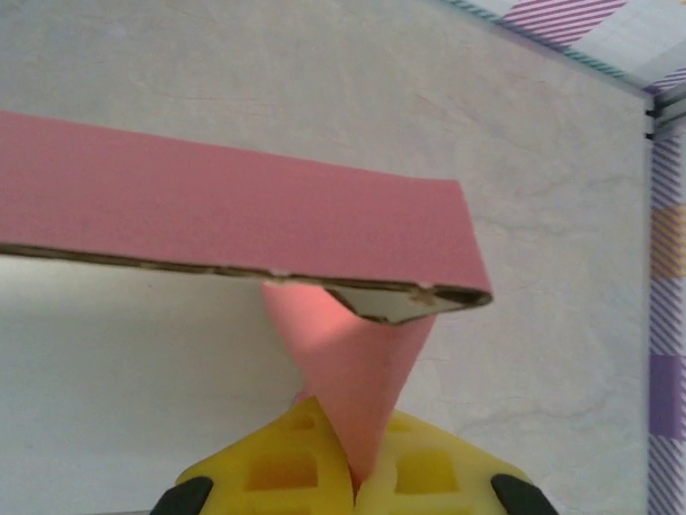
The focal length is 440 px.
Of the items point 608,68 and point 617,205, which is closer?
point 617,205

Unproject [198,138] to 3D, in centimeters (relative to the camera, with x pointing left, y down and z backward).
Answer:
(10.3, -8.5, -31.5)

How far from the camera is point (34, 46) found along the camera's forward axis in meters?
0.287

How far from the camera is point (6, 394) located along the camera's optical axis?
0.255 m

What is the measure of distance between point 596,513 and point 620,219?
0.926 feet

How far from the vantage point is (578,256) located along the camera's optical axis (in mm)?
426

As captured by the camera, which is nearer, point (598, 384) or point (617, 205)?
point (598, 384)

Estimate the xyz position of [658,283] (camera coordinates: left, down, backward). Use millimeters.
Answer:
(-370, 30, -514)

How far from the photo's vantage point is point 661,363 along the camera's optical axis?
49.4 cm

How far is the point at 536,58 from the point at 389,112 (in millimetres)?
190

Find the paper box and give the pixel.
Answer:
(235, 210)

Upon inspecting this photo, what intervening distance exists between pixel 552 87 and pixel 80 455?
0.507 m

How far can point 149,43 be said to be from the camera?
12.31 inches

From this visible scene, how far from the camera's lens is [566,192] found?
1.419 ft

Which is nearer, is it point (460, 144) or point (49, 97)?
point (49, 97)

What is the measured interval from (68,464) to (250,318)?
0.137 meters

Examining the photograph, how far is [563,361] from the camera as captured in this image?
401mm

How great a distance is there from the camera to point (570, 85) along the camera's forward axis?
17.99 inches
